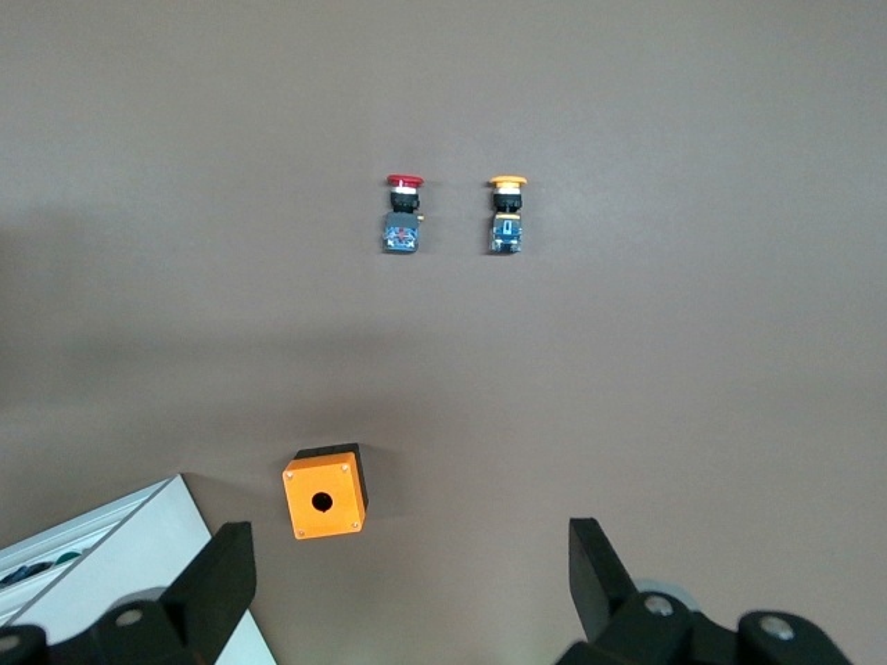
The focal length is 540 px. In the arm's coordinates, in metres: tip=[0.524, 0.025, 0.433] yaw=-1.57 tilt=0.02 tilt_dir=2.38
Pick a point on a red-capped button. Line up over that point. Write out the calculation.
Red-capped button: at (398, 179)
Where the gripper would land: (439, 335)
Error right in the picture ≈ -0.039 m
Error up in the picture ≈ 0.166 m
Picture right, in the arm's axes = (cos(yaw), sin(yaw)) = (cos(-1.57), sin(-1.57)) = (0.001, -1.000)
Picture up, in the arm's axes = (-sin(yaw), cos(yaw)) = (1.000, 0.001)
Move = error right × picture right + error up × picture up = -0.039 × (0.001, -1.000) + 0.166 × (1.000, 0.001) = (0.166, 0.039) m
Target = tip + move = (0.524, 0.025) + (0.166, 0.039) = (0.690, 0.064) m
Distance to move = √(0.166² + 0.039²) = 0.171 m
Already lined up (within 0.02 m)? 0.171 ≥ 0.02, so no
